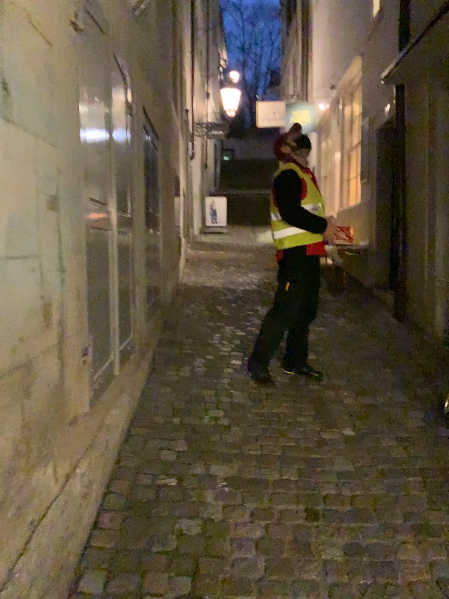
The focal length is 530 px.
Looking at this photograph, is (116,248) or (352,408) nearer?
(116,248)

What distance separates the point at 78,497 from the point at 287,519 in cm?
83

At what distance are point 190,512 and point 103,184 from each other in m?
1.41

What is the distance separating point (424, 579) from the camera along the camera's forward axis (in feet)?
5.92

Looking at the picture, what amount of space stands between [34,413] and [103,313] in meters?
0.96

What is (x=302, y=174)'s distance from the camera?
137 inches

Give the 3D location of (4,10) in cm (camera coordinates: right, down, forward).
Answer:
(-51, -67, 121)

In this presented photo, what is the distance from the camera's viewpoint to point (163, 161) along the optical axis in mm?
4402

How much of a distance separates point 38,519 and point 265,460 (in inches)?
52.7

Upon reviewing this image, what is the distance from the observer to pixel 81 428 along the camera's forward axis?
1899 millimetres

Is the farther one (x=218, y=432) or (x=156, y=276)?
(x=156, y=276)

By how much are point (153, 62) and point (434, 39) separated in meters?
2.17

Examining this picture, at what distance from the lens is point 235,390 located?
3420 millimetres

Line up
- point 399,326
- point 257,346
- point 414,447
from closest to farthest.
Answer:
point 414,447
point 257,346
point 399,326

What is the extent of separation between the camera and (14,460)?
128 cm

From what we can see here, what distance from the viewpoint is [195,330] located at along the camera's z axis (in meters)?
4.70

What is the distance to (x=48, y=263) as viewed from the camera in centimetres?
155

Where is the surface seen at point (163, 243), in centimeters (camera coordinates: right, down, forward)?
(-52, -48, 449)

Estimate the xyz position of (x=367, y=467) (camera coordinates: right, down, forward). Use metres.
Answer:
(0.67, 0.79, 2.50)

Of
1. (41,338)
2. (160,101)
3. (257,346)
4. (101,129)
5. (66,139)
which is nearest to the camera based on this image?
(41,338)

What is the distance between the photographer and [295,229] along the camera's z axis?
3.45 metres

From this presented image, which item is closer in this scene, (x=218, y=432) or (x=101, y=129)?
(x=101, y=129)

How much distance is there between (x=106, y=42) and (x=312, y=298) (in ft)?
6.86
